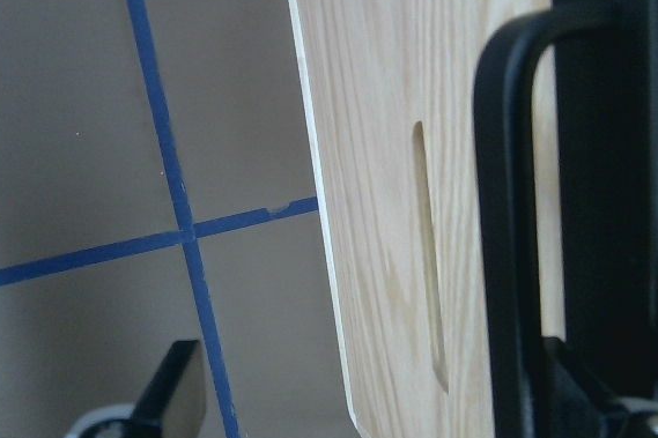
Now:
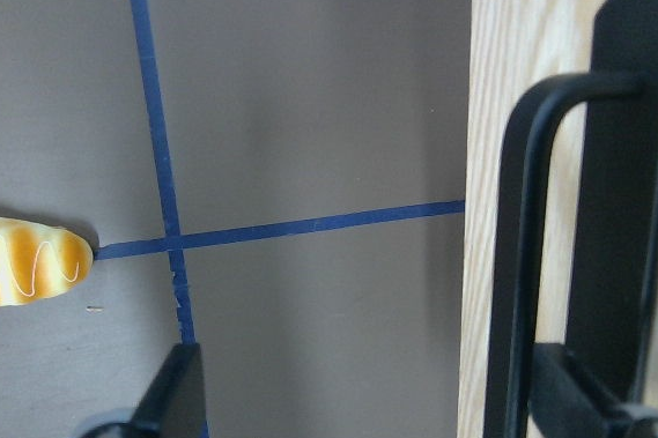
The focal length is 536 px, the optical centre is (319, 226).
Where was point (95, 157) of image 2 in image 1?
out of view
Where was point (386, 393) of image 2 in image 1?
out of view
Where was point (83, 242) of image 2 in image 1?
out of view
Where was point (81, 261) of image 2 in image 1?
out of view
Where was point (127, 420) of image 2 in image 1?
on the gripper
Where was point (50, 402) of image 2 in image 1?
out of view
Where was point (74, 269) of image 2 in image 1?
out of view
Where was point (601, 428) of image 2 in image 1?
on the gripper
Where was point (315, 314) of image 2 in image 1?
out of view
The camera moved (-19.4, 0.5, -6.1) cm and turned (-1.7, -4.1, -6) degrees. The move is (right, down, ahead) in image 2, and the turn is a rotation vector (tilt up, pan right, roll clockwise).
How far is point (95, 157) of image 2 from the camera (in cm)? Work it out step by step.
Match in image 1: out of view, so can't triangulate
Depth by eye ≈ 32.5 cm
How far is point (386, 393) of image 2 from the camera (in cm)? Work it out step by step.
Match in image 1: out of view, so can't triangulate
Depth by eye ≈ 41.3 cm
